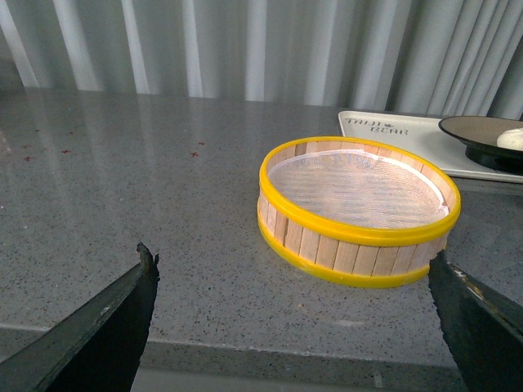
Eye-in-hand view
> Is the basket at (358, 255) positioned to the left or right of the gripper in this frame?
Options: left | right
right
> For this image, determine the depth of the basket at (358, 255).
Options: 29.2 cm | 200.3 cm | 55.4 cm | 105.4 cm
29.2 cm
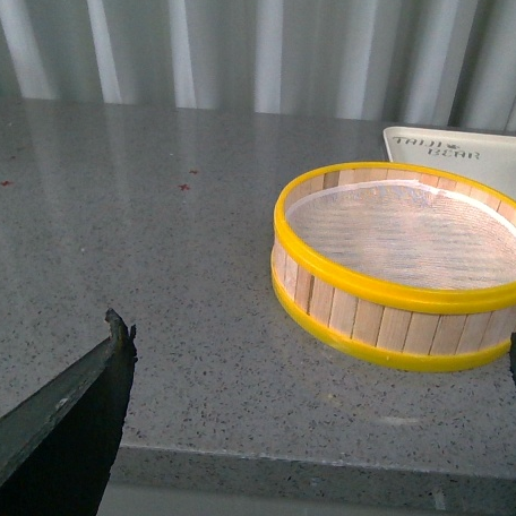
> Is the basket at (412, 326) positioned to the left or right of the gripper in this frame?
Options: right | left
right
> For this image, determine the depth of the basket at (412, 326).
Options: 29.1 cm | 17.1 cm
29.1 cm
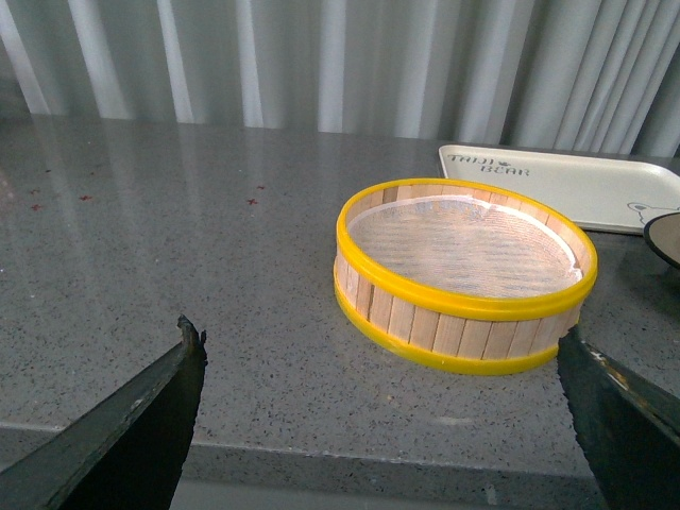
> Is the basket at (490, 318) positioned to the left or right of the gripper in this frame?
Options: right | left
right
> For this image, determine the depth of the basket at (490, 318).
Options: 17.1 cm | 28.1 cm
28.1 cm
